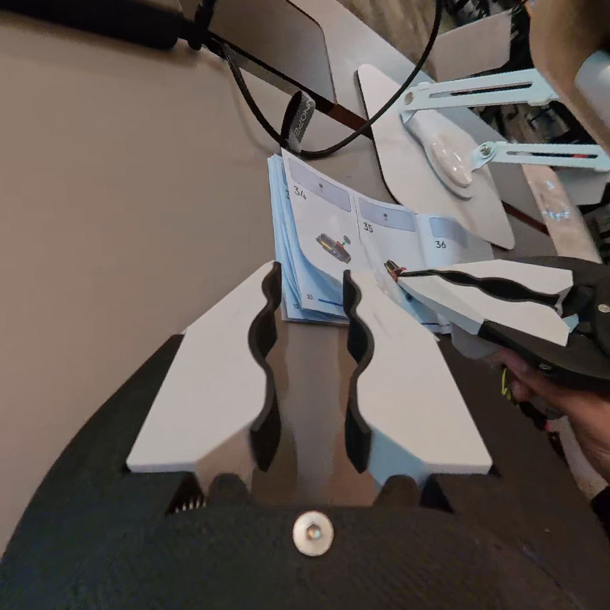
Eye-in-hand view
the spot at pixel (89, 351) observed depth: 121 mm
the spot at pixel (410, 51) vs the spot at pixel (262, 262) farther: The spot at pixel (410, 51)
the spot at pixel (389, 17) vs the spot at pixel (138, 3) nearer: The spot at pixel (138, 3)
straight-line distance the spot at pixel (124, 85) to the spot at pixel (460, 355): 190 mm
